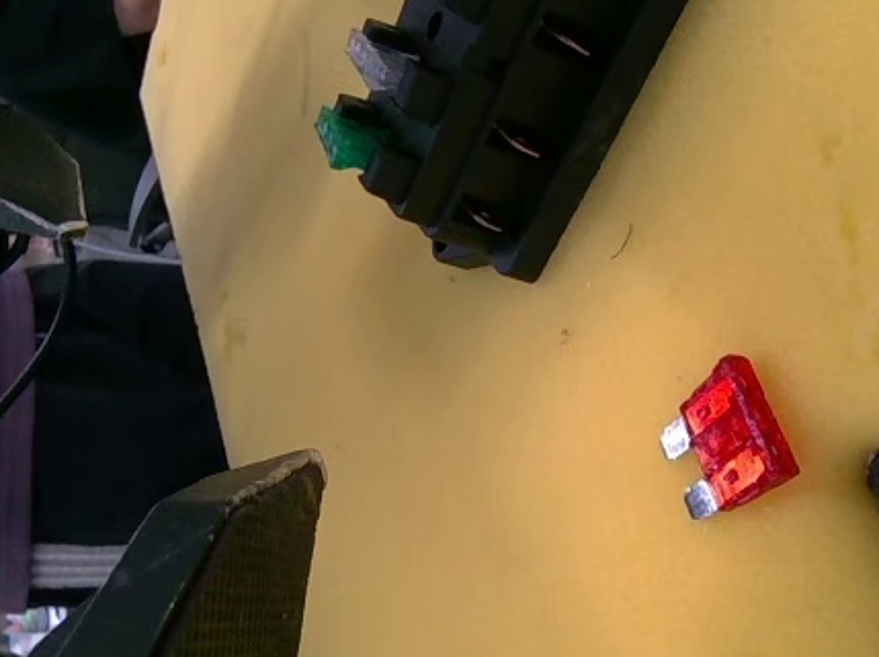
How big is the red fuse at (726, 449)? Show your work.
Real size: about 1.7 cm
Edge pixels: (697, 387), (750, 500)
Apparent size = sqrt((750 - 697)^2 + (500 - 387)^2) = 125 px
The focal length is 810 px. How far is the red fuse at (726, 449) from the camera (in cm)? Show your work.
Depth = focal length * real size / apparent size = 810 * 1.7 / 125 = 11.0 cm
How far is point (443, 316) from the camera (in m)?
0.177
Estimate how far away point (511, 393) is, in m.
0.155
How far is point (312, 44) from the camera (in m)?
0.260
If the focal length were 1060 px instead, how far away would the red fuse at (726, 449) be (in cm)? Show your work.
Depth = focal length * real size / apparent size = 1060 * 1.7 / 125 = 14.4 cm
